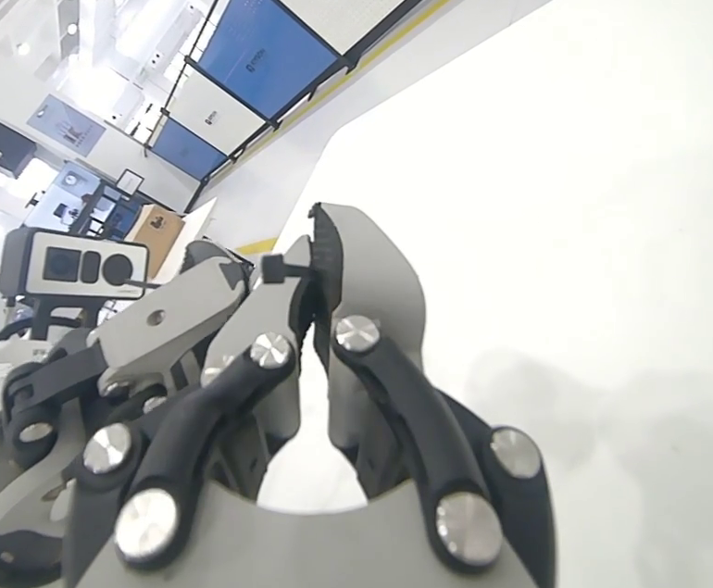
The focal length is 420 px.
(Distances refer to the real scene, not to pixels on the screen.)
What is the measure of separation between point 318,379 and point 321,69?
2890 millimetres

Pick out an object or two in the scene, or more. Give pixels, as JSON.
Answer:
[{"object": "thin black zip tie", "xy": [280, 271]}]

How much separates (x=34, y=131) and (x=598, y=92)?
472.1 cm

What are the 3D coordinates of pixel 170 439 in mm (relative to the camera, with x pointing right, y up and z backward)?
(-32, -24, -74)

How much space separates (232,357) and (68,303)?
212 mm

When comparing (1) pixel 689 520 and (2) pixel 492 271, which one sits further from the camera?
(2) pixel 492 271

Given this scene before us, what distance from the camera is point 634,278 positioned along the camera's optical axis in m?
0.216

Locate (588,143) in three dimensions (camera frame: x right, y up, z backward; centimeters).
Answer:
(15.7, 10.3, -26.9)

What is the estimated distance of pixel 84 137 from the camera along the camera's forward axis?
3.830 m

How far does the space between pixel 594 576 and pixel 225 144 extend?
14.598 feet

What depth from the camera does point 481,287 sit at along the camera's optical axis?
296 mm

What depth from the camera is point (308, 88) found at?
115.50 inches

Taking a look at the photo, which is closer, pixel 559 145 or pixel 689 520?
pixel 689 520

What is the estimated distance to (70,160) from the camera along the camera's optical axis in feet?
12.031

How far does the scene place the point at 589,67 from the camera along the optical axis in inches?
11.57

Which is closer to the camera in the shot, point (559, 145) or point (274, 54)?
point (559, 145)

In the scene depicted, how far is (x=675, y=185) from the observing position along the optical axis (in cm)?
21.6

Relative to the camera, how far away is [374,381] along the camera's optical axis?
0.281 feet
